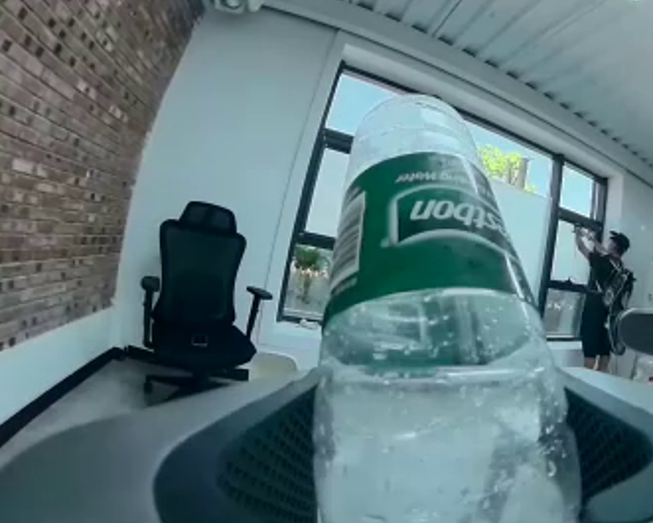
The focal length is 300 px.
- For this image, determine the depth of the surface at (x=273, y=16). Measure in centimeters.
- 195.2 cm
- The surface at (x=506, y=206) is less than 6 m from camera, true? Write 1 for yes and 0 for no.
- 1
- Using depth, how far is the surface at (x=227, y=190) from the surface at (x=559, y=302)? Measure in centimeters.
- 347.7 cm
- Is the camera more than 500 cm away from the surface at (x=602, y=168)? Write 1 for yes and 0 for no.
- 0
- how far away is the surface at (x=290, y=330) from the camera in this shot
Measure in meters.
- 2.226 m
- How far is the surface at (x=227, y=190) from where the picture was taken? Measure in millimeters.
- 2037 mm
